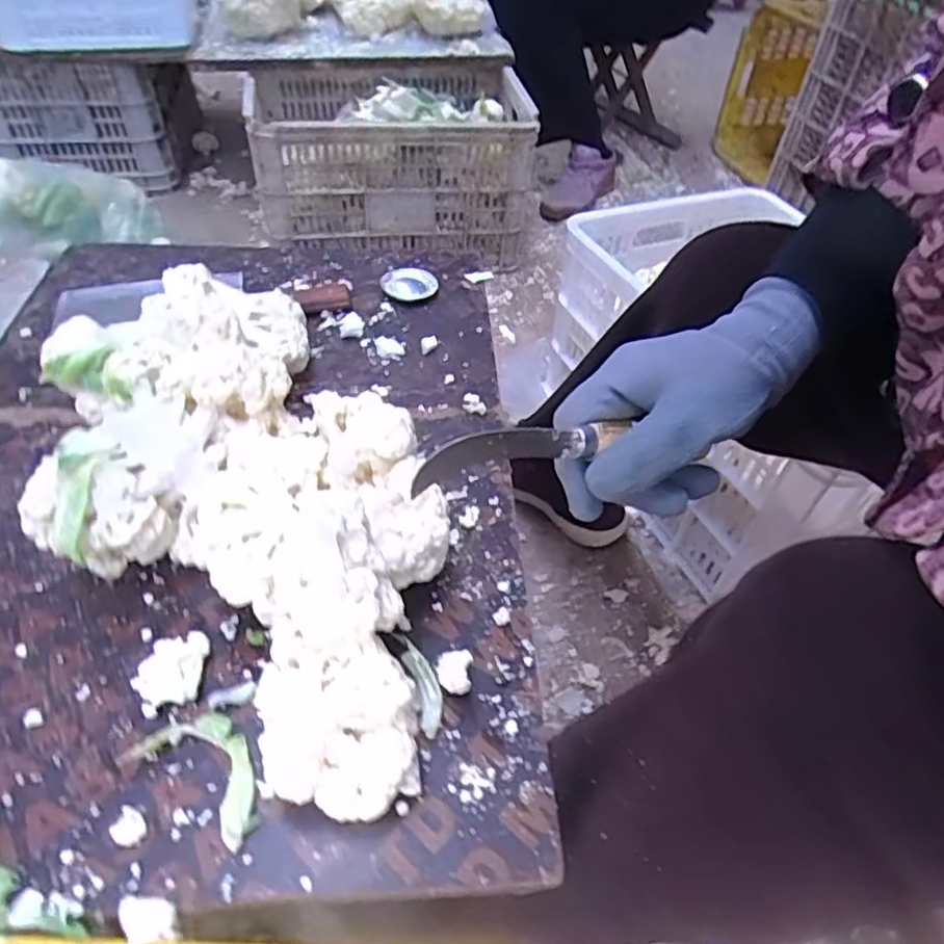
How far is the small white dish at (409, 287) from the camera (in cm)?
80.7
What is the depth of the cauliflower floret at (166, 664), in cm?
46.3
